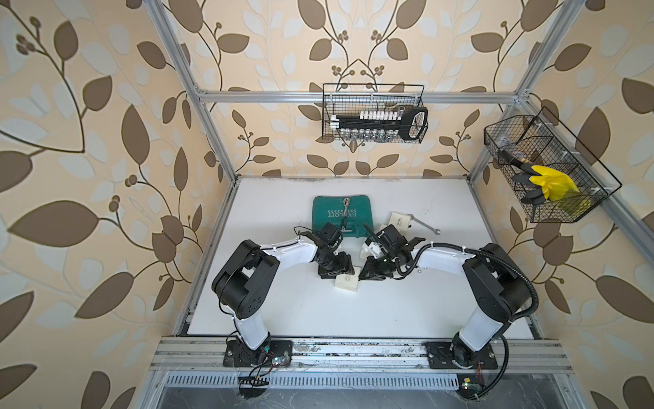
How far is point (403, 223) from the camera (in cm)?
102.1
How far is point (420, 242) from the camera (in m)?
0.685
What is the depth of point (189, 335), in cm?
80.4
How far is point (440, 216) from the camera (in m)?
1.082
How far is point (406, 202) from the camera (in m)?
1.123
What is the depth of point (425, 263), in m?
0.631
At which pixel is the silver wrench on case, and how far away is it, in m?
(346, 201), 1.048 m
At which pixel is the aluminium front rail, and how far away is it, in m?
(170, 356), 0.759 m
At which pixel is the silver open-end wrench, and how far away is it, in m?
(437, 231), 1.032 m
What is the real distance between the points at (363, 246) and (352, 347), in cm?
31.4
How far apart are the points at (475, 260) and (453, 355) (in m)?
0.406
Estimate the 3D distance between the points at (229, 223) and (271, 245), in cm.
61.2
